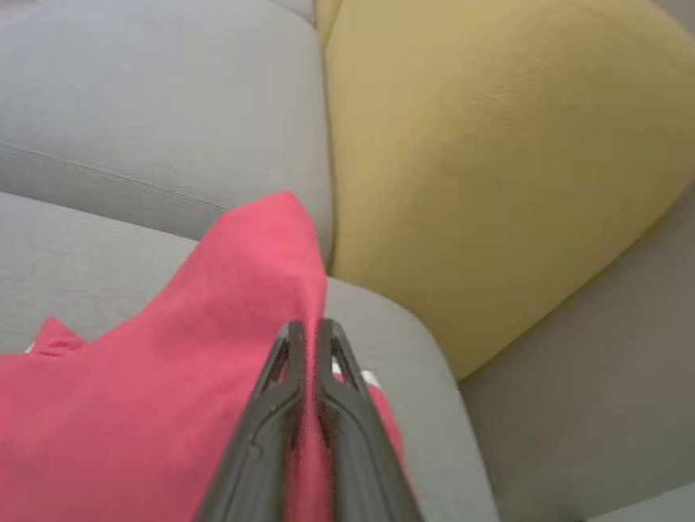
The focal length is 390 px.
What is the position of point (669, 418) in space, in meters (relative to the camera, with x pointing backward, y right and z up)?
(-0.425, 0.340, -0.166)

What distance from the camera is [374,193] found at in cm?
49.8

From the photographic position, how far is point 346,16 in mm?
1067

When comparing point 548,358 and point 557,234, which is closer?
point 557,234

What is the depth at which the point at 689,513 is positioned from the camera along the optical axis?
568mm

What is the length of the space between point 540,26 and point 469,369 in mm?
466

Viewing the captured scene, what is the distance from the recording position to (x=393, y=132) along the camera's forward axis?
492mm

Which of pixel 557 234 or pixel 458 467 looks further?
pixel 557 234

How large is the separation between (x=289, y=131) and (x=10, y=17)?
1409 millimetres

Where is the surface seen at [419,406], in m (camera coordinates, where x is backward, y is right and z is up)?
(-0.346, 0.064, -0.129)

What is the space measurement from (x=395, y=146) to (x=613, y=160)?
0.22 metres

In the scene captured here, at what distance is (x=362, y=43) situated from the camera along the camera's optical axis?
78.7cm

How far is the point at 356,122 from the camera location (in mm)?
643

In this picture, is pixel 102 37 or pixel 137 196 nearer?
pixel 137 196

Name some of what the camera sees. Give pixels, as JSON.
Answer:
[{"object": "garment", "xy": [129, 430]}]

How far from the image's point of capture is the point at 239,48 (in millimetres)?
893

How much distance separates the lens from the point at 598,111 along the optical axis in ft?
1.29

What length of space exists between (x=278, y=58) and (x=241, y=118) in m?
0.43
